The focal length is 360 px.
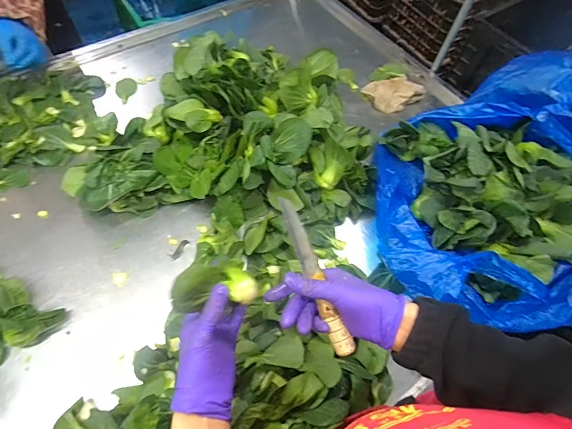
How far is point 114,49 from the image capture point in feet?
3.107

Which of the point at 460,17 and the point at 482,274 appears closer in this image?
the point at 482,274

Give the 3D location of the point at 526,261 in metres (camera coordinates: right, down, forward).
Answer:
(0.425, 0.084, 0.639)

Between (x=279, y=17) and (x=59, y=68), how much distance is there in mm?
617

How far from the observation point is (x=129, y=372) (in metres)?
0.580

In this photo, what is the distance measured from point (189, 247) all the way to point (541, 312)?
2.016 feet

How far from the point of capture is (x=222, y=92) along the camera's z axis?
0.632m

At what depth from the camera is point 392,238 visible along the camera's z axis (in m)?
0.642

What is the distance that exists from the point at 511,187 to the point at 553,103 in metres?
0.198

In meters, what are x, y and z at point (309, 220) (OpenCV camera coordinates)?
(0.046, 0.013, 0.711)

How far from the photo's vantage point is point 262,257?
0.667 metres

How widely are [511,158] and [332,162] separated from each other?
34.4cm

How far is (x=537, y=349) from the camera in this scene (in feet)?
1.185

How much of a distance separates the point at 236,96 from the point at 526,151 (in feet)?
1.933

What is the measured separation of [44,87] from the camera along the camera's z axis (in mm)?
832

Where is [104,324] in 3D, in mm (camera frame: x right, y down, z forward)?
(-307, 186, 610)

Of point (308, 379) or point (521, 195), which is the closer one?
point (308, 379)

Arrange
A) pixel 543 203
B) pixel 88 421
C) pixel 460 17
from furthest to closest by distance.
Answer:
pixel 460 17 → pixel 543 203 → pixel 88 421

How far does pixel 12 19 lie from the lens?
72.0 cm

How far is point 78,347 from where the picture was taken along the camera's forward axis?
59.0cm

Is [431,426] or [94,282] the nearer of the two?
[431,426]

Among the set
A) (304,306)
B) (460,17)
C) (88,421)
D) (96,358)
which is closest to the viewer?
(304,306)

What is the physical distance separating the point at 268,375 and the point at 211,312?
6.43 inches
